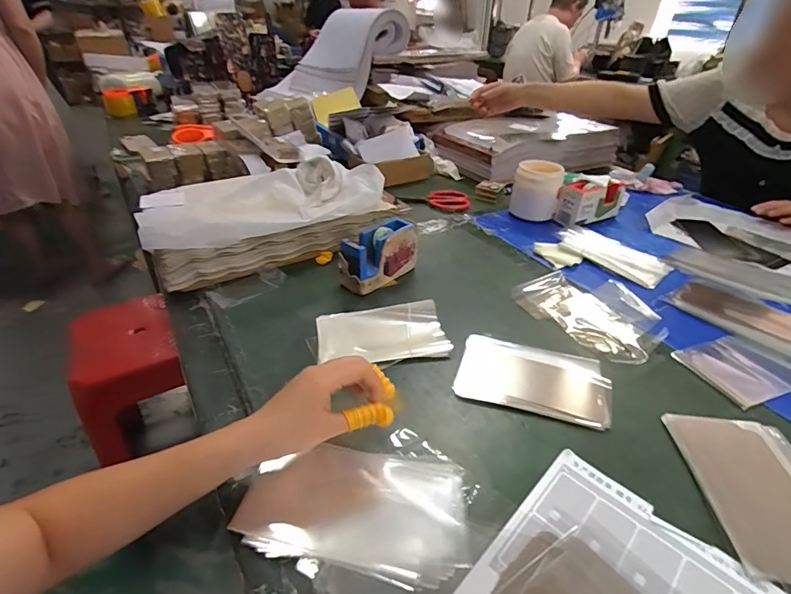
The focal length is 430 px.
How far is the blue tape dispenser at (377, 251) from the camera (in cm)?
69.2
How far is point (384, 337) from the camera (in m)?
0.585
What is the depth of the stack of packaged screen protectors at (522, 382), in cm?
52.5
